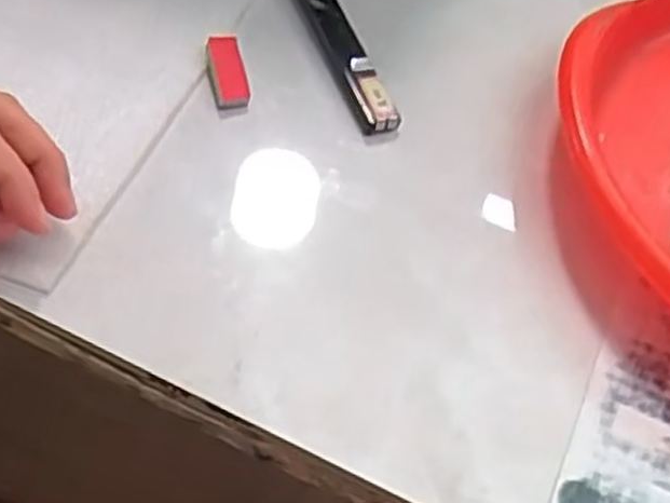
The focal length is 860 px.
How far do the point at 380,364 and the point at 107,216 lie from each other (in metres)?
0.12

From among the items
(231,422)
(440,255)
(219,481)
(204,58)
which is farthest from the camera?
(219,481)

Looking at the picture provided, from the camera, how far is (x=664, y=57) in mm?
417

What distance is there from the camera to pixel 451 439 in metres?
0.30

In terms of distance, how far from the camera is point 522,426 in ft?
0.99

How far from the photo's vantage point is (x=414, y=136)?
1.217 feet

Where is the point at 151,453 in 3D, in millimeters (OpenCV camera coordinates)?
(-216, 239, 987)

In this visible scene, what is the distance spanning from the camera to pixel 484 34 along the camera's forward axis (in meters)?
0.40

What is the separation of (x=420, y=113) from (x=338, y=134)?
0.04m

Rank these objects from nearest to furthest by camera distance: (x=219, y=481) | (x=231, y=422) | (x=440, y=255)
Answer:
(x=231, y=422), (x=440, y=255), (x=219, y=481)

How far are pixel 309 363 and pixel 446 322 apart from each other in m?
0.06

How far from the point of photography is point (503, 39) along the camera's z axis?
0.40m

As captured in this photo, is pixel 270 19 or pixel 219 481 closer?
pixel 270 19

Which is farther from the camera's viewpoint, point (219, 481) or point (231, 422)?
point (219, 481)

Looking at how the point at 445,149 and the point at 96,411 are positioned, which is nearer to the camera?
the point at 445,149

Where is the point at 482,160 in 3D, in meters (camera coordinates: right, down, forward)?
(0.061, -0.038, 0.370)

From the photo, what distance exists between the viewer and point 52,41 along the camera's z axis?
37.3cm

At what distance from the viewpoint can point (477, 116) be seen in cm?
38.0

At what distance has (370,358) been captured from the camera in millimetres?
310

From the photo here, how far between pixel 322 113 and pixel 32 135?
126 millimetres

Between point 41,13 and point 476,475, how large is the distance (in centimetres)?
27.2

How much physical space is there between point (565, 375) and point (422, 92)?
0.444ft

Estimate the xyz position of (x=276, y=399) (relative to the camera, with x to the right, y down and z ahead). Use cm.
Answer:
(-2.0, 5.1, 29.4)
